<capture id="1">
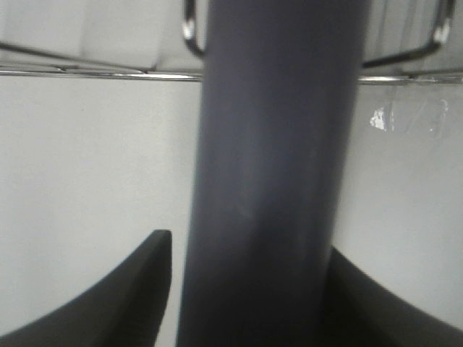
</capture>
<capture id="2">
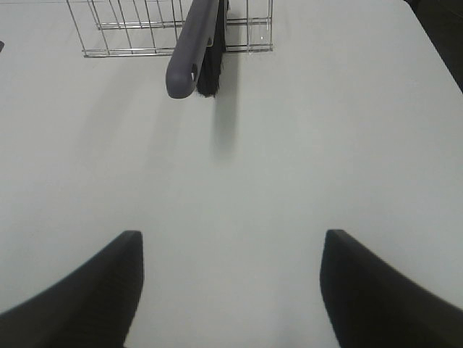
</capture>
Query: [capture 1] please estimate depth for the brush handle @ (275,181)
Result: 0.091m
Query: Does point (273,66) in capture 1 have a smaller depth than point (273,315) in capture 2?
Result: yes
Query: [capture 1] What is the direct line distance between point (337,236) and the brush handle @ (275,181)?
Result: 0.107m
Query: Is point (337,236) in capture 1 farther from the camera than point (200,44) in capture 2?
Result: no
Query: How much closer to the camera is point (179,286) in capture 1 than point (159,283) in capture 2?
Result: 0.149m
